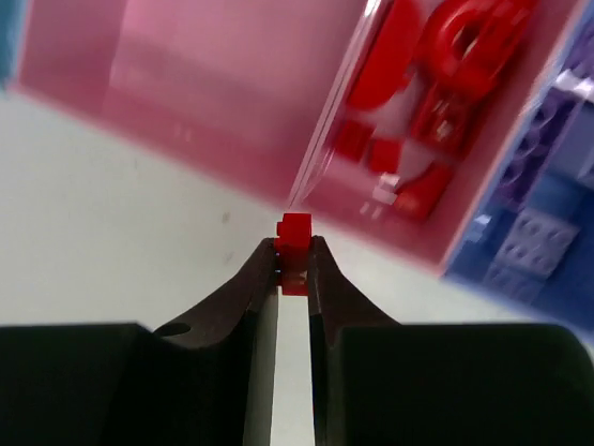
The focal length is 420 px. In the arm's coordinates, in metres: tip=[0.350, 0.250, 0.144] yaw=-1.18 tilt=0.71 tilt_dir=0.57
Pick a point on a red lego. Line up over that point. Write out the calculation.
Red lego: pixel (294, 227)
Going straight down, the gripper lands at: (313, 218)
Offset right in the picture ≈ 0.001 m
Offset up in the picture ≈ 0.008 m, after correcting for the viewing angle (in raw pixels, the point is below the landing spot)
Picture right, in the arm's axes = (cos(yaw), sin(yaw)) = (cos(-1.18), sin(-1.18)) = (0.381, -0.925)
Picture up, in the arm's axes = (-sin(yaw), cos(yaw)) = (0.925, 0.381)
Move = offset right × picture right + offset up × picture up = 0.001 × (0.381, -0.925) + 0.008 × (0.925, 0.381) = (0.008, 0.002) m
Target = tip + move = (0.350, 0.250) + (0.008, 0.002) = (0.358, 0.252) m
Length of the move = √(0.008² + 0.002²) = 0.008 m
Lined up before the move (within 0.02 m)? 0.008 < 0.02, so yes
